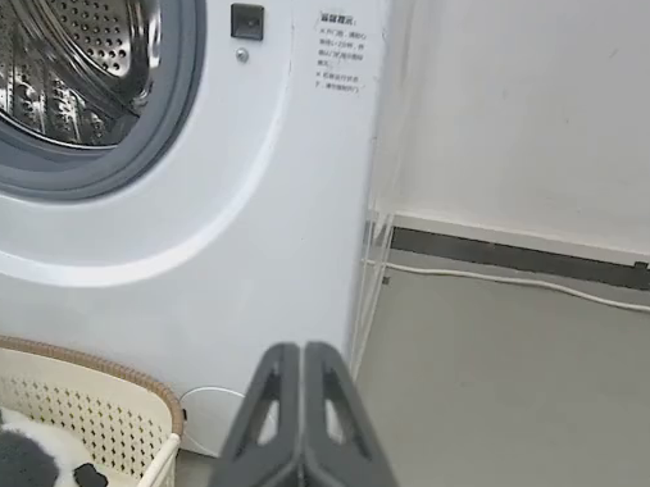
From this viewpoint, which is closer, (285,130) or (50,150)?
(285,130)

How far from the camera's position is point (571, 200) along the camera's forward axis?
1.00 m

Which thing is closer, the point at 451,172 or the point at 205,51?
the point at 205,51

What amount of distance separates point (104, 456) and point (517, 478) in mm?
469

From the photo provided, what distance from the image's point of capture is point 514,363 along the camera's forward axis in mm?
885

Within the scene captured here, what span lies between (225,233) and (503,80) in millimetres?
586

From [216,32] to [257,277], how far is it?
0.19 meters

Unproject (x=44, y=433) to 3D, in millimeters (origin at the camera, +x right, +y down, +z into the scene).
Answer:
(-265, 178, 560)

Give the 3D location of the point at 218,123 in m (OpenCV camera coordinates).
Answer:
(-0.080, -0.089, 0.480)

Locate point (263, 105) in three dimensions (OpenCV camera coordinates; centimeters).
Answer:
(-4.5, -9.8, 46.3)

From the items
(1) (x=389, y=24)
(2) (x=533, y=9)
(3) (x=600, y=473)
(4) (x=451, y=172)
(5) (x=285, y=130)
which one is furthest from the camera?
(4) (x=451, y=172)

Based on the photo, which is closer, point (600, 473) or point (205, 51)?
point (205, 51)

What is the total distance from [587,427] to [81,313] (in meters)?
0.62

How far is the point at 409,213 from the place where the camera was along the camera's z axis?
1.06 metres

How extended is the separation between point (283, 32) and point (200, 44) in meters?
0.07

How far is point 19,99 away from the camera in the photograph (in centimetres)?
63.1

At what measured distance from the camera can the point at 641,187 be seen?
96.6 centimetres

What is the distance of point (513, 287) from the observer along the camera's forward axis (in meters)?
1.04

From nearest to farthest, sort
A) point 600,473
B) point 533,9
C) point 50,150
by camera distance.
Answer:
point 50,150
point 600,473
point 533,9

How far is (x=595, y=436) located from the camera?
77.7 centimetres

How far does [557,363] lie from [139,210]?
2.072 feet

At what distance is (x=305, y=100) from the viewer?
436 mm

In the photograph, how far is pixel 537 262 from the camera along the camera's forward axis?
3.448 feet
